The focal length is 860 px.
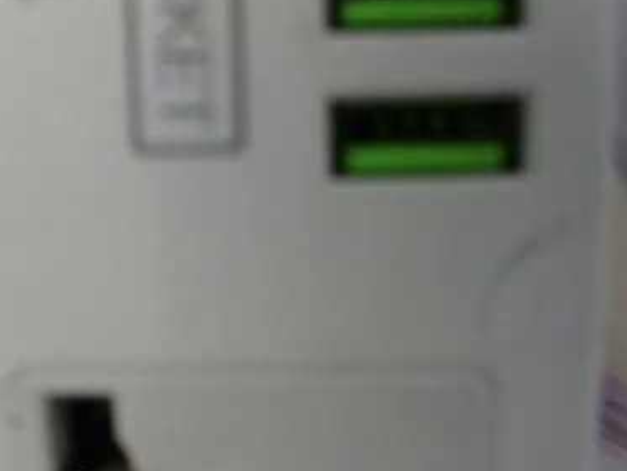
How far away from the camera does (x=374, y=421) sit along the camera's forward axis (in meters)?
0.053

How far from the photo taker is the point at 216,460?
0.054 metres

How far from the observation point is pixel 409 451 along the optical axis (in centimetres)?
5.4

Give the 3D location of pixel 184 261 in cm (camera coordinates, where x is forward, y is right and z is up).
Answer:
(5.1, -0.8, -0.2)

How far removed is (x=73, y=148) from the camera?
1.98 inches

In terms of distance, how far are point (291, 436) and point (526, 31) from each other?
0.094 feet

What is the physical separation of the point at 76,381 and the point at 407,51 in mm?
29

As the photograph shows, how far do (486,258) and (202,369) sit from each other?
0.73 inches

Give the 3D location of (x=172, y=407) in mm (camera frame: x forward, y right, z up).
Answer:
(53, -9, -11)

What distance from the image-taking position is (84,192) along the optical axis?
5.1 centimetres

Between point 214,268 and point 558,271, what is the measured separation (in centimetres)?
2.1

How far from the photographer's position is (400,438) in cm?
5.4

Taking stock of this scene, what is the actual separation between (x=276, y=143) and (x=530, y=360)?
0.068 feet

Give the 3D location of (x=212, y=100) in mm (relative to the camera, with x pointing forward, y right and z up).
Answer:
(50, -6, 8)

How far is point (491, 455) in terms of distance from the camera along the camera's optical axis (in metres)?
0.054

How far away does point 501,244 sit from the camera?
5.2cm

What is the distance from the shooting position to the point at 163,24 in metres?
0.049
